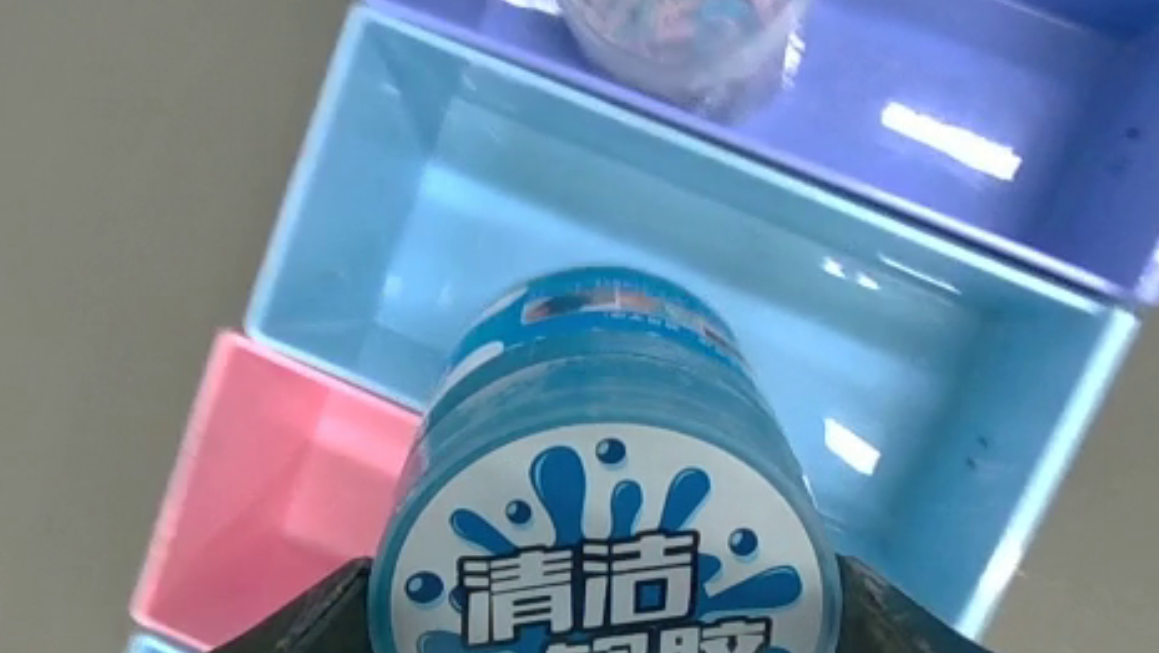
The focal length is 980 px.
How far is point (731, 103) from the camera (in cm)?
23.4
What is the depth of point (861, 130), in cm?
25.3
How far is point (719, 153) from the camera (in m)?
0.195
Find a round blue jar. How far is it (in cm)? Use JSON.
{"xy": [604, 586], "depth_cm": 12.1}
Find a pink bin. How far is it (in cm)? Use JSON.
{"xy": [290, 462], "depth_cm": 27.5}
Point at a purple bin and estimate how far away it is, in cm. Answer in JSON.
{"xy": [1030, 56], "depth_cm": 24.4}
